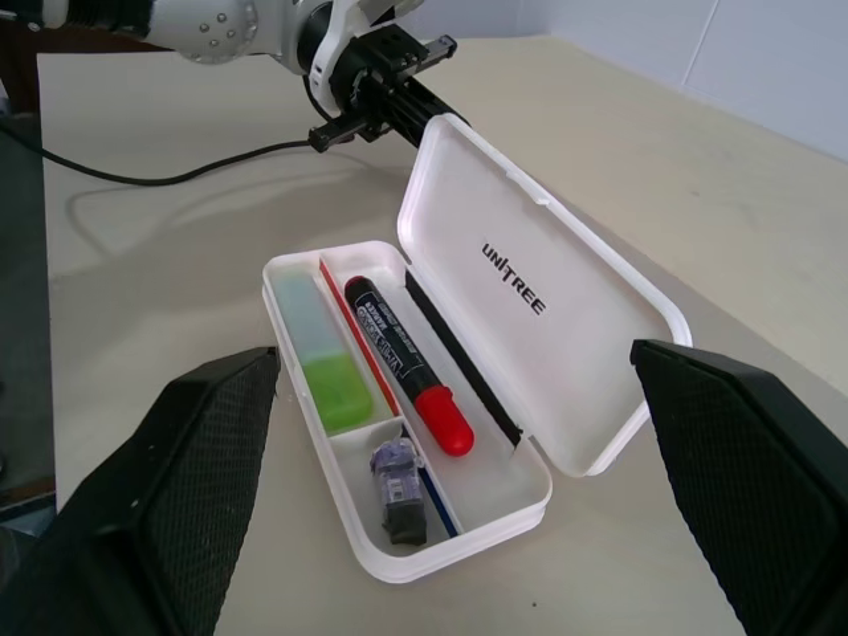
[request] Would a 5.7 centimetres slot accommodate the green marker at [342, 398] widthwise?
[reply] yes
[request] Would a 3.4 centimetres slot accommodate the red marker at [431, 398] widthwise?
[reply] yes
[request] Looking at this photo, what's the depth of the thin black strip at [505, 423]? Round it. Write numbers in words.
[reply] twenty-five centimetres
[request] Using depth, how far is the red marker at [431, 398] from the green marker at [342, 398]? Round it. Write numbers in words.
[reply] four centimetres
